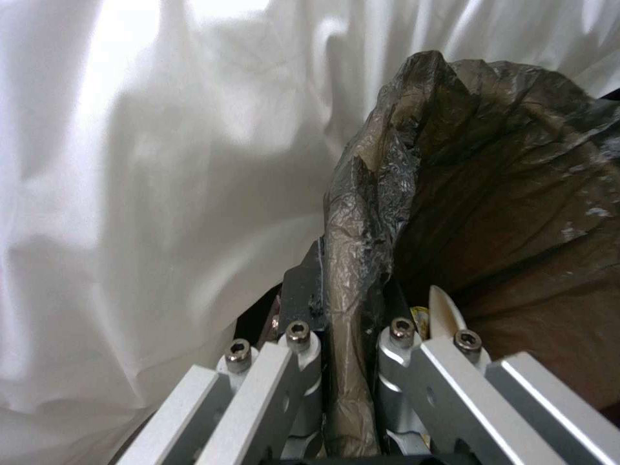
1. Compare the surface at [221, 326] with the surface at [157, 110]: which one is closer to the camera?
surface at [157, 110]
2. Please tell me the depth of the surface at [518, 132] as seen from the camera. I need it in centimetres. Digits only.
17.9
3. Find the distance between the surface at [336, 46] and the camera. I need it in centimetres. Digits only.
18.9
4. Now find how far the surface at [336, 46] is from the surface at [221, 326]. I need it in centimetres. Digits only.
15.8
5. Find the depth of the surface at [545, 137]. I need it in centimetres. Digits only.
18.0
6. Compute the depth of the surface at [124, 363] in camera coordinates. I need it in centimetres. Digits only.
18.9
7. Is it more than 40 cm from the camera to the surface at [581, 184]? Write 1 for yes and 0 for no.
0
